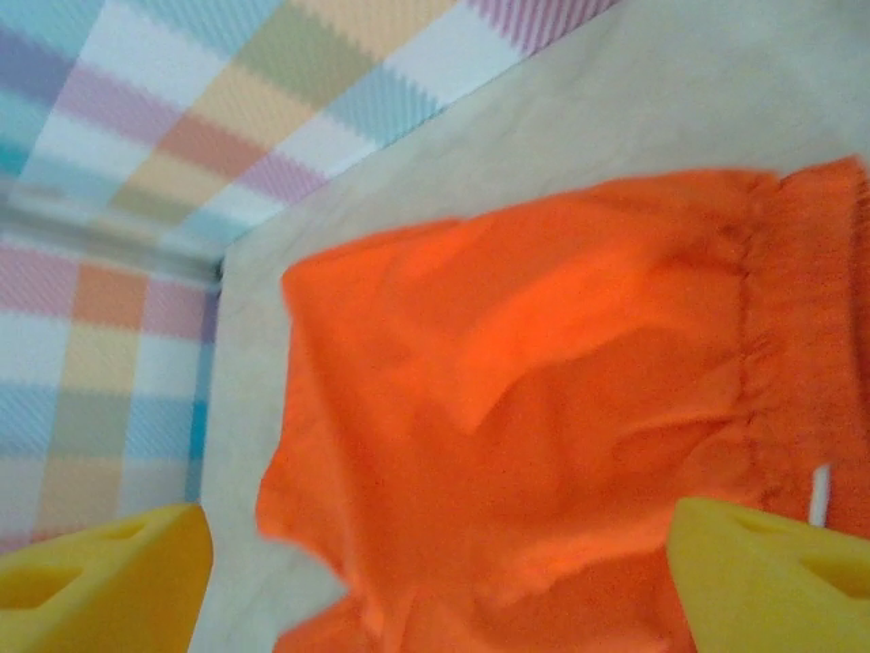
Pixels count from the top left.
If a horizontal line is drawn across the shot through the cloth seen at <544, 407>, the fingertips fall below it.
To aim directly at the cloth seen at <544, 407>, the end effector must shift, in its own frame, down.
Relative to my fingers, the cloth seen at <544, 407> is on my right.
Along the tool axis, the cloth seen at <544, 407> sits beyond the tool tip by 208 mm.
